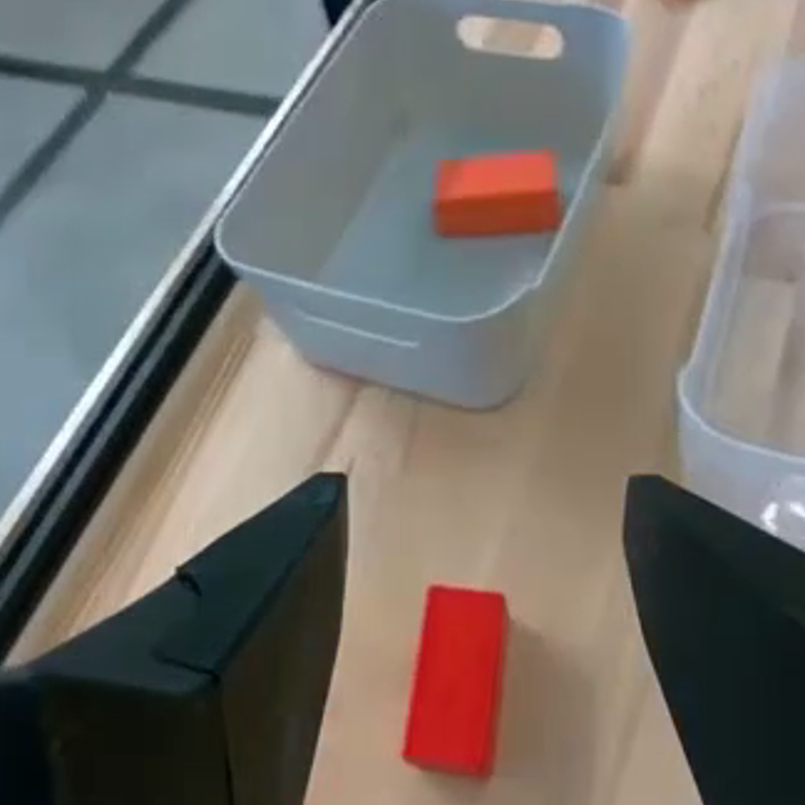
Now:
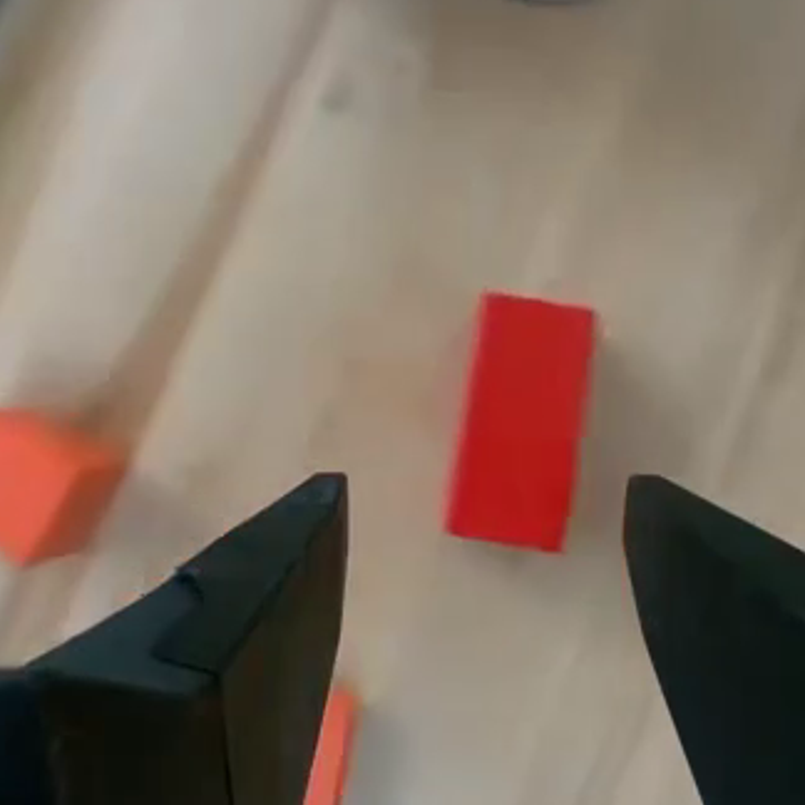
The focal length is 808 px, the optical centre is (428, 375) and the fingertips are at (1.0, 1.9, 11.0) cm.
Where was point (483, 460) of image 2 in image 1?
[427, 699]
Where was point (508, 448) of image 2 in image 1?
[444, 690]
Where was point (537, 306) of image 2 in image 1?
[463, 592]
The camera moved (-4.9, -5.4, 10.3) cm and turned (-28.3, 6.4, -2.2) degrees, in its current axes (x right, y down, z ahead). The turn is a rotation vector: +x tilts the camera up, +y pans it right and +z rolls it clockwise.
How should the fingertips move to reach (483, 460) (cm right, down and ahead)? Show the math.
Same point in image 1: (427, 699)
Lens distortion: small
With the camera's turn undone = (427, 699) rotated by (28.3, -6.4, 2.2) degrees = (333, 282)
Shift in y = 282 - 460 = -178 px
Pixels from centre = 282 - 375 = -93 px
Depth = (focal length * move down - pixels from centre * move ahead) / shift = (808 * (-5.4) - (-93) * 10.3) / (-178) = (-4363.2 - (-957.9)) / (-178) = -3405.3 / (-178) = 19.1 cm
Right of the camera = (x - centre x) * depth / focal length = (483 - 428) * 19.1 / 808 = 1.3 cm
Down from the camera = (y - centre y) * depth / focal length = (460 - 375) * 19.1 / 808 = 2.0 cm
From the fingertips = (right, down, depth) - fingertips = (1.3, 2.0, 19.1) - (1.0, 1.9, 11.0) = (0.3, 0.1, 8.1) cm
Between the fingers? no
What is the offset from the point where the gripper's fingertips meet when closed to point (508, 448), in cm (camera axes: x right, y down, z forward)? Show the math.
Same point in image 1: (444, 690)
Lens distortion: small
With the camera's turn undone = (444, 690) rotated by (28.3, -6.4, 2.2) degrees = (350, 275)
Shift in y = 275 - 448 = -173 px
Pixels from centre = 275 - 375 = -100 px
Depth = (focal length * move down - pixels from centre * move ahead) / shift = (808 * (-5.4) - (-100) * 10.3) / (-173) = (-4363.2 - (-1030)) / (-173) = -3333.2 / (-173) = 19.3 cm
Right of the camera = (x - centre x) * depth / focal length = (508 - 428) * 19.3 / 808 = 1.9 cm
Down from the camera = (y - centre y) * depth / focal length = (448 - 375) * 19.3 / 808 = 1.7 cm
From the fingertips = (right, down, depth) - fingertips = (1.9, 1.7, 19.3) - (1.0, 1.9, 11.0) = (0.9, -0.2, 8.3) cm
Between the fingers? no
